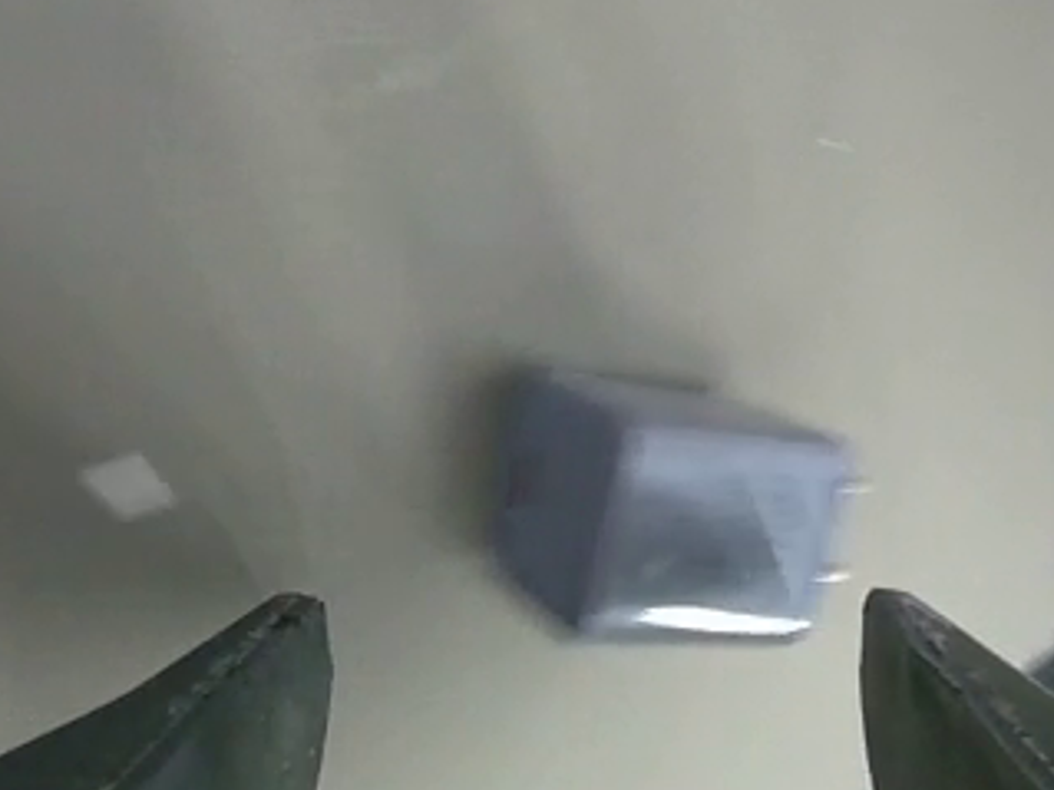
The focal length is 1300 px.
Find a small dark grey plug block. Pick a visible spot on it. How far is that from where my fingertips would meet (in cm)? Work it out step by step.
Where the fingertips would meet: pixel (590, 624), depth ≈ 14.9 cm
Small dark grey plug block: pixel (672, 507), depth ≈ 15.0 cm
Ahead = object depth - fingertip depth = 15.0 - 14.9 = 0.1 cm
Right of the fingertips ≈ 1.0 cm
Down from the fingertips ≈ -1.3 cm
Total distance = √(ahead² + right² + down²) = √(0.1² + 1.0² + (-1.3)²) = 1.6 cm
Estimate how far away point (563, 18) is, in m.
0.153
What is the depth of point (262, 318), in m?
0.145
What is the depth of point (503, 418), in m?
0.164
